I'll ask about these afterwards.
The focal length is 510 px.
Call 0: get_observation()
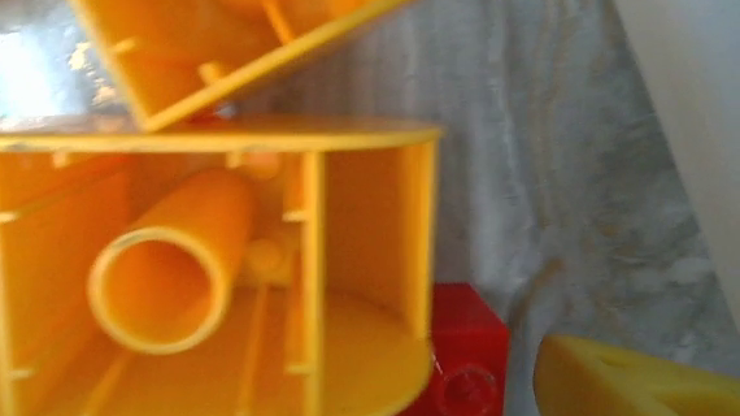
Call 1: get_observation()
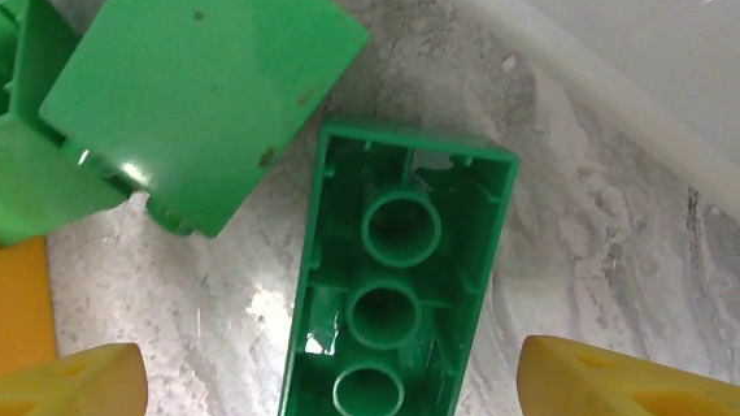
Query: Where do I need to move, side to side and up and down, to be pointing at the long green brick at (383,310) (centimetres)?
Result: 1.0 cm to the right, 0.9 cm up
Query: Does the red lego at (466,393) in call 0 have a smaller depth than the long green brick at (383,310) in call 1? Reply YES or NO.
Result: YES
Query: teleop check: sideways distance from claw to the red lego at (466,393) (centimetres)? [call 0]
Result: 1.9 cm to the right
